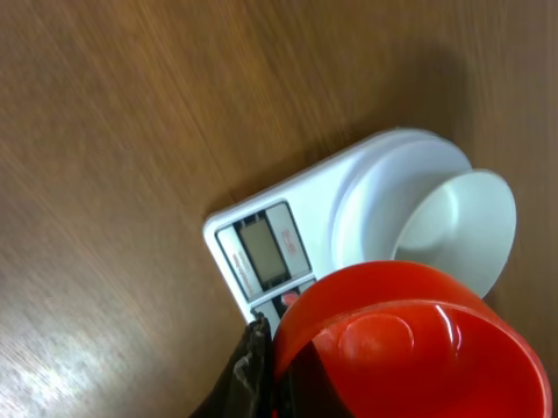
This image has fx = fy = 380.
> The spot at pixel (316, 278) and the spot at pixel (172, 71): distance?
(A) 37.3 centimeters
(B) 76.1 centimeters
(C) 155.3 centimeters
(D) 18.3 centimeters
D
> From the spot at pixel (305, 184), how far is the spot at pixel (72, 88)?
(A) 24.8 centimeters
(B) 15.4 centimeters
B
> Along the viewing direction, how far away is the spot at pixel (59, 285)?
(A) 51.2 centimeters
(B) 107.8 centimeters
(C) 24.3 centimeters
C
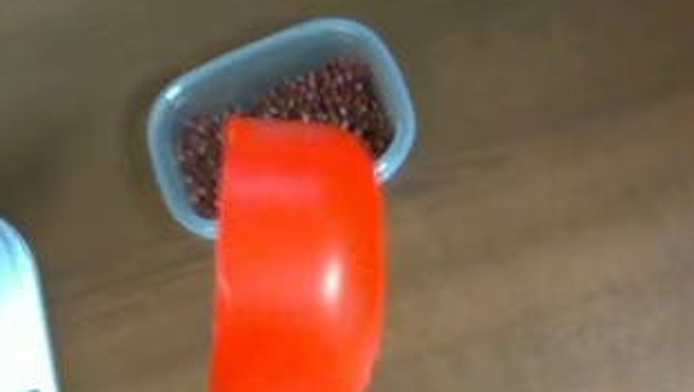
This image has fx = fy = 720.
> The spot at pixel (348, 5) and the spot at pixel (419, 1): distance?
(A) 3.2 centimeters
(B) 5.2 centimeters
B
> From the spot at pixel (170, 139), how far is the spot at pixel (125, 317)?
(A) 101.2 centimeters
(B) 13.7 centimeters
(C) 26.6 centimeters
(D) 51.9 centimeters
B
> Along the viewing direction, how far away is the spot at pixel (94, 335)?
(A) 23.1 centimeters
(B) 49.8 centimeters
B
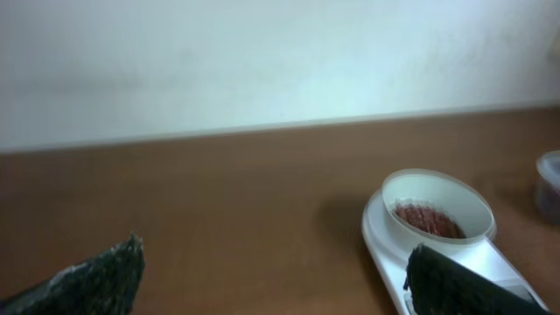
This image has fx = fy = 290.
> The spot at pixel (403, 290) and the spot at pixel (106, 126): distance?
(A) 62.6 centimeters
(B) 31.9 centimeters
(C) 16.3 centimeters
A
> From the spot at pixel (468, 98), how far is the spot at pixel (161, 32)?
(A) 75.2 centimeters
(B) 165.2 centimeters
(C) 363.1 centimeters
A
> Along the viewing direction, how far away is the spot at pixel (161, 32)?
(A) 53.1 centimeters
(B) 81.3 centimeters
A
